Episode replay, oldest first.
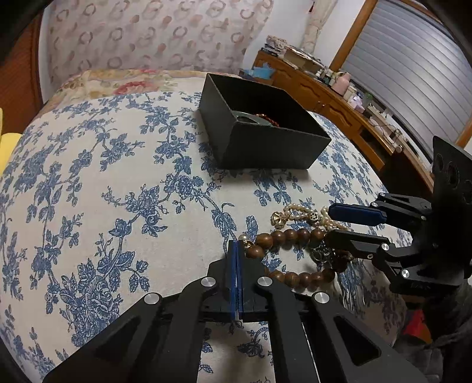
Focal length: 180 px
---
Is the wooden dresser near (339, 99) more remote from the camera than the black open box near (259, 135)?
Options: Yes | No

Yes

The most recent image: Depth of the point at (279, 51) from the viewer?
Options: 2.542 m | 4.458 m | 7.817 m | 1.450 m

1.450 m

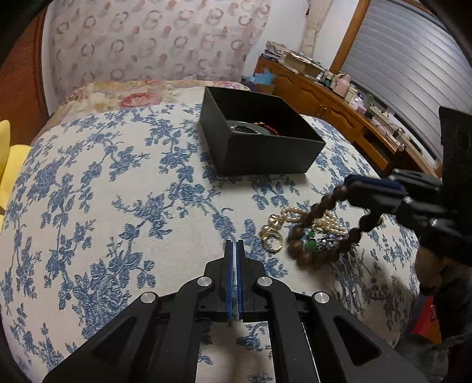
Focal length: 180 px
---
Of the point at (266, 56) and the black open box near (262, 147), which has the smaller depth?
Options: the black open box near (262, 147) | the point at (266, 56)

the black open box near (262, 147)

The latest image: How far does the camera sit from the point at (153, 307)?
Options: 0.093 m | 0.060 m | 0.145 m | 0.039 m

0.060 m

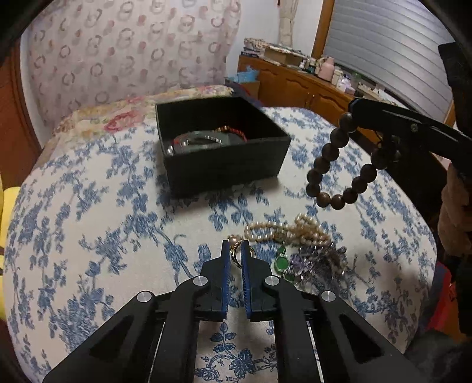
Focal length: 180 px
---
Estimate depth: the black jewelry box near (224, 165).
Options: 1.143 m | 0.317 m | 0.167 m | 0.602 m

0.167 m

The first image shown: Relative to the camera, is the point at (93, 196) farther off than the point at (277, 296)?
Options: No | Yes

Yes

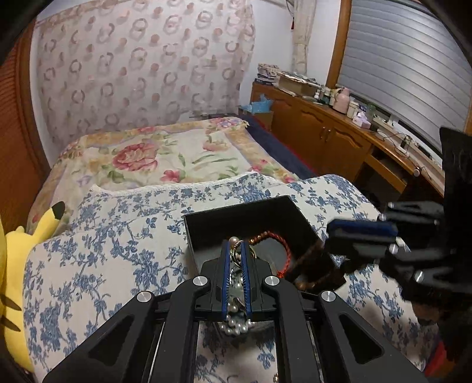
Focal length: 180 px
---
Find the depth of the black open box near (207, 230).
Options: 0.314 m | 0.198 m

0.198 m

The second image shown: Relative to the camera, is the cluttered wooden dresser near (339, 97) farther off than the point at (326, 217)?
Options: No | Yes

Yes

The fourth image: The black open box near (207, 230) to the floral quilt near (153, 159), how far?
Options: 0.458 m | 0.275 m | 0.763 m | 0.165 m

0.763 m

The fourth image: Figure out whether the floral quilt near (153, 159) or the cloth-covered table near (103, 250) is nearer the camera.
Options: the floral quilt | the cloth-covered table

the cloth-covered table

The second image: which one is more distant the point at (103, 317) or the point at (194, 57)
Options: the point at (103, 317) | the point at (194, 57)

the point at (194, 57)

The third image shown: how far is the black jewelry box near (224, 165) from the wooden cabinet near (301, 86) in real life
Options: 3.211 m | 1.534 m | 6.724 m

1.534 m

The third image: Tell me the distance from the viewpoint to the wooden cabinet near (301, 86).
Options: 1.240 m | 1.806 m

1.240 m

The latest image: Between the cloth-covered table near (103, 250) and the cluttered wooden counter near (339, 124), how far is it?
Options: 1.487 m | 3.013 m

1.487 m

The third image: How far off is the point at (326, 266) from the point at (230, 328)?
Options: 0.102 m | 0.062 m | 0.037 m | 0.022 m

0.102 m

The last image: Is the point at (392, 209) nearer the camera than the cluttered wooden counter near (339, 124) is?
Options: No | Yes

Yes

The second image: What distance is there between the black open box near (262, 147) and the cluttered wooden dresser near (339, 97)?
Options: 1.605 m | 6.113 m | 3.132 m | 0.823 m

1.605 m

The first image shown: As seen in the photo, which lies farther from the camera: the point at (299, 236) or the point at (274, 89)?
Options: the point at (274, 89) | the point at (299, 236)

the point at (274, 89)

